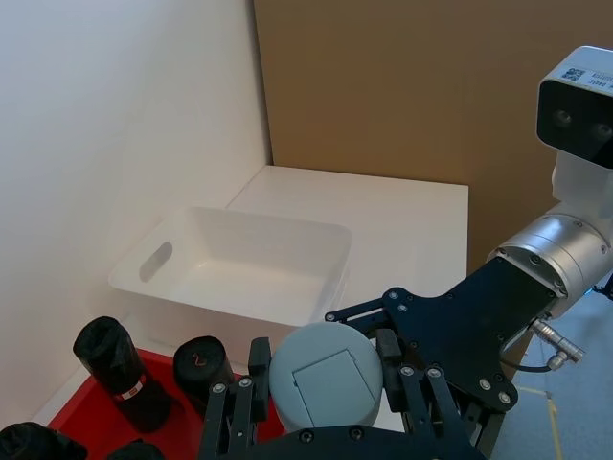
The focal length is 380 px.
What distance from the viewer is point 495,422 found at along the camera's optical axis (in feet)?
0.603

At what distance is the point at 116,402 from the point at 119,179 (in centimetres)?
30.1

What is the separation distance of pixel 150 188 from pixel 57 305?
21.6 cm

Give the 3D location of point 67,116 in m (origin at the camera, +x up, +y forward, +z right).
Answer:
(0.130, 0.451, -0.290)

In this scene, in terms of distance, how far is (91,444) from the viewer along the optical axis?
418mm

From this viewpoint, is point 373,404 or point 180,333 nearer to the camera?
point 373,404

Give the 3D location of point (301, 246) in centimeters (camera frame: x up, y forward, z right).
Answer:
(-3.5, 59.3, -1.1)

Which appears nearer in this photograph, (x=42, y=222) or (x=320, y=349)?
(x=320, y=349)

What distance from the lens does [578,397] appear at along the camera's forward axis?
1.099 meters

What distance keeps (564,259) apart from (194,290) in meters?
0.523

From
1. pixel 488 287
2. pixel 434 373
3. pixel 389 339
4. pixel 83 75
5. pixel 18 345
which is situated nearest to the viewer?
pixel 434 373

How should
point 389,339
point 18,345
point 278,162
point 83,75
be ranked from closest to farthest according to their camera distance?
1. point 389,339
2. point 18,345
3. point 83,75
4. point 278,162

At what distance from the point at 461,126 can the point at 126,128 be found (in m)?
0.616

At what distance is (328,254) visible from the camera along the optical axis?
58.3cm

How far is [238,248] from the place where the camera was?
24.98 inches

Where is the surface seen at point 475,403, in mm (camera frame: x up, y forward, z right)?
(-89, 187, 83)

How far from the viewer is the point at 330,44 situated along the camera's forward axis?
2.513ft

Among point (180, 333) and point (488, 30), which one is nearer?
point (180, 333)

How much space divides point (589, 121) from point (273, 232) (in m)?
0.467

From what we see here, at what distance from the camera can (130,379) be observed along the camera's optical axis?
1.213 ft

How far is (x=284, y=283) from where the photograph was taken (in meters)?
0.619

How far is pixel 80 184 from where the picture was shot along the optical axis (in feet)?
1.576

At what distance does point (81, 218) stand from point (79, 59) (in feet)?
0.645
